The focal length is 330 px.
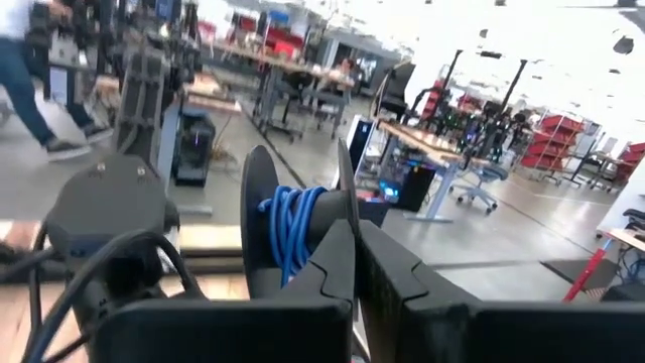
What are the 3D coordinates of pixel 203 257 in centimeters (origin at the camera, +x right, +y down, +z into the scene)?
(-26.6, 17.5, 71.8)

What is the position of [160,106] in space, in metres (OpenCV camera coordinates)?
(-0.197, -0.089, 0.392)

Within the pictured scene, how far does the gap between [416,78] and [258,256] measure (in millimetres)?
4530

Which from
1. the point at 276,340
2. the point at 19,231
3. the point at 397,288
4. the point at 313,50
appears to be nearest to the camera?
the point at 276,340

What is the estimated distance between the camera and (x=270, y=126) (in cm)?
525.8

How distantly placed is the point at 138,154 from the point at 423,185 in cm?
349.9

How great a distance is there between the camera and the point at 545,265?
3.288m

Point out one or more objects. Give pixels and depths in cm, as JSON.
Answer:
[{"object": "black reel", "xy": [260, 227], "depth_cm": 13.5}]

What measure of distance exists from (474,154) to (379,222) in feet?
5.210

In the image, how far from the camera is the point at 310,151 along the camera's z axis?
4.805 meters

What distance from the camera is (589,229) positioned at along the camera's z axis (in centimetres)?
465.0

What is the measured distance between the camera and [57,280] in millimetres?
565

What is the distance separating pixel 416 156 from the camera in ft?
12.180

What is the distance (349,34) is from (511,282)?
14.007ft

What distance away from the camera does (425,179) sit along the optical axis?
3554 mm

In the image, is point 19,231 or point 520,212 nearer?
point 19,231

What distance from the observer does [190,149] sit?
282.7 centimetres

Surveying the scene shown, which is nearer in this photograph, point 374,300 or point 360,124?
point 374,300
